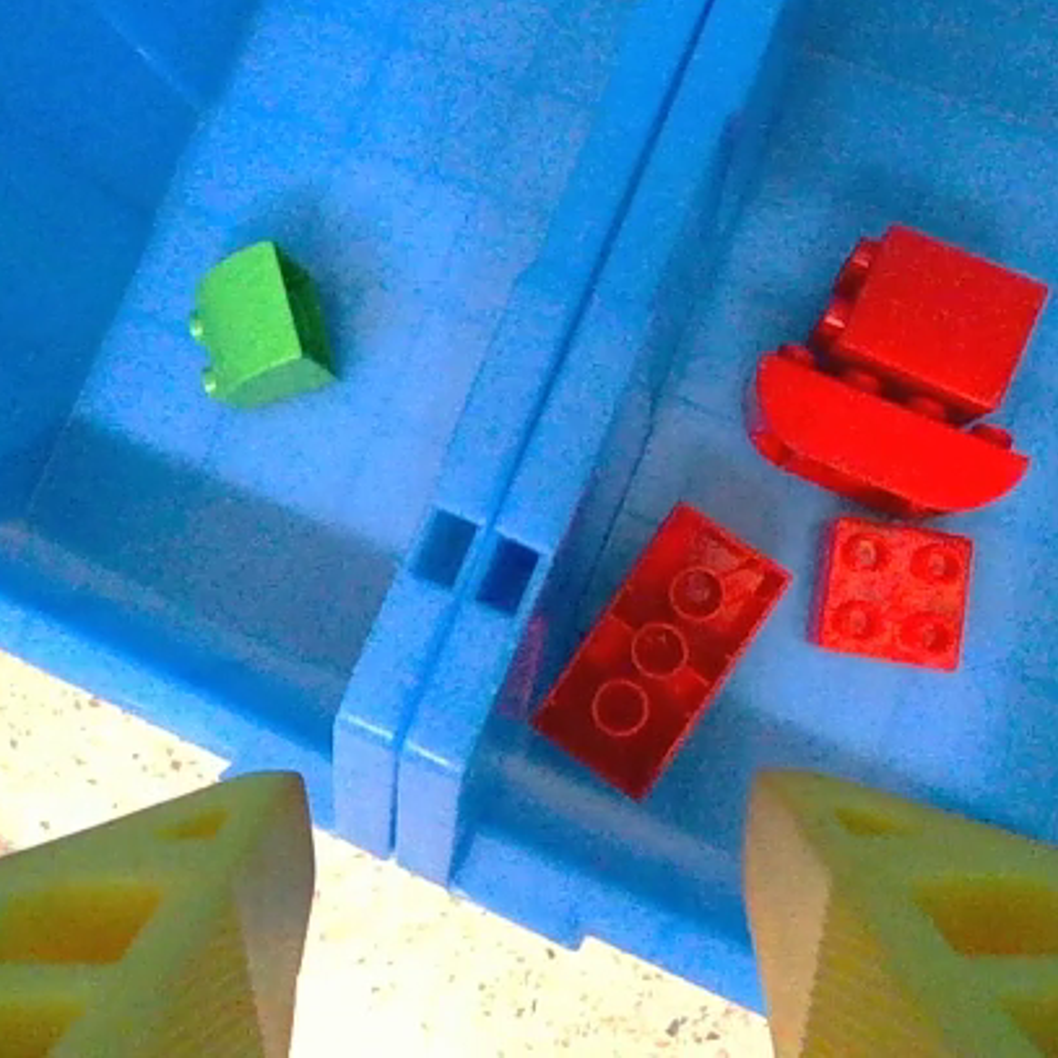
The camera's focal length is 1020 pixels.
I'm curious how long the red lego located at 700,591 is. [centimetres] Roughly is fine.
6

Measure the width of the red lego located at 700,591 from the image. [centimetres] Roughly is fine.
3

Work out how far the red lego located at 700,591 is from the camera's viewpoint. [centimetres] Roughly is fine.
24

